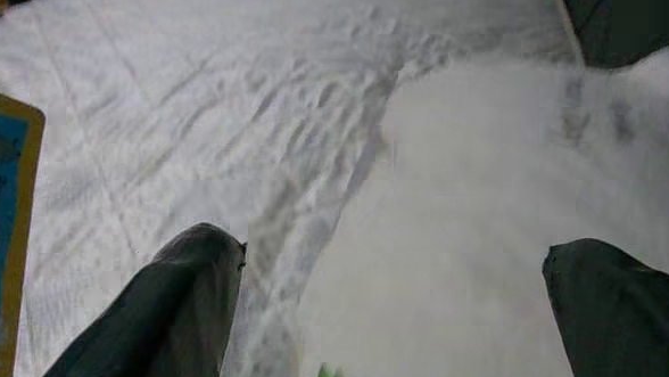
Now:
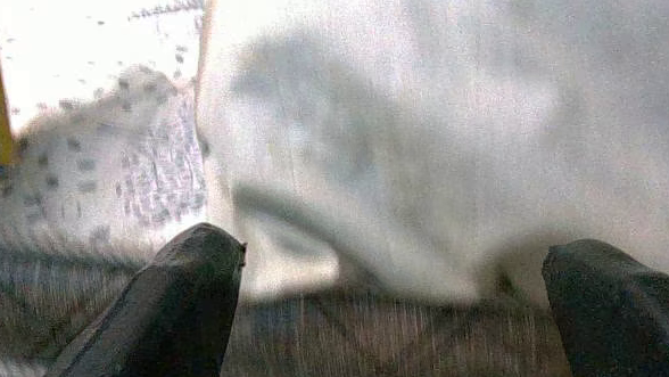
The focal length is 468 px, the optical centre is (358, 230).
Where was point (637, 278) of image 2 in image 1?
on the gripper
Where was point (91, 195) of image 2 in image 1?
out of view
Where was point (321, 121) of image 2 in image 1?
out of view
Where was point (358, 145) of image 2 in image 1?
out of view
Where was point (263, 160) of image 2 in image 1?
out of view
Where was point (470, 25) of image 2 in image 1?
out of view
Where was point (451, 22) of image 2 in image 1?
out of view
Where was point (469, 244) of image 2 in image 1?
out of view
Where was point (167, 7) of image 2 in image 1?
hidden
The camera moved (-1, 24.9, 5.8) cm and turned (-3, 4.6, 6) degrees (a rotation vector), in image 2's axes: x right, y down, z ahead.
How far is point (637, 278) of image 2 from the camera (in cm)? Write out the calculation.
Match in image 1: it moves with the camera, so can't triangulate
Depth by eye ≈ 7.5 cm
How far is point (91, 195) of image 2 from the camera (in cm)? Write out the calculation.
Match in image 1: out of view, so can't triangulate
Depth by eye ≈ 21.7 cm
